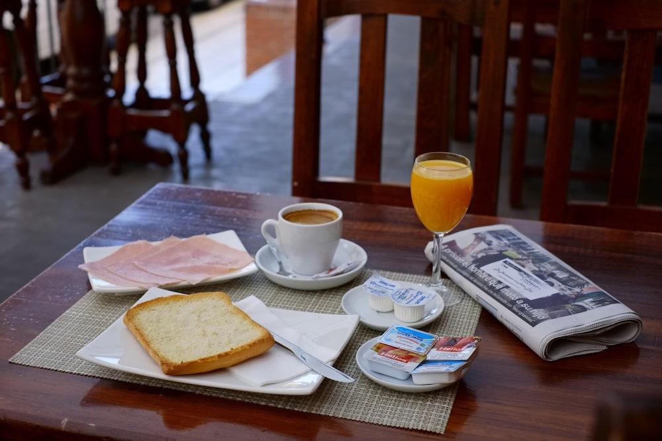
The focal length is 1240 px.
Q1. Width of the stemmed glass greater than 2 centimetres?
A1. Yes

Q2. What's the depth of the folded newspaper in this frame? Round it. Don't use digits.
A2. One hundred twenty centimetres

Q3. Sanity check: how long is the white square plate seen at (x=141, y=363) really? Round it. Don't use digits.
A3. Twenty-four centimetres

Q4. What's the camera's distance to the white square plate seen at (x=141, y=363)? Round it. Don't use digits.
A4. One hundred eight centimetres

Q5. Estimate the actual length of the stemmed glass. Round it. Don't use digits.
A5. Fifteen centimetres

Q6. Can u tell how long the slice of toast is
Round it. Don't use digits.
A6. Fourteen centimetres

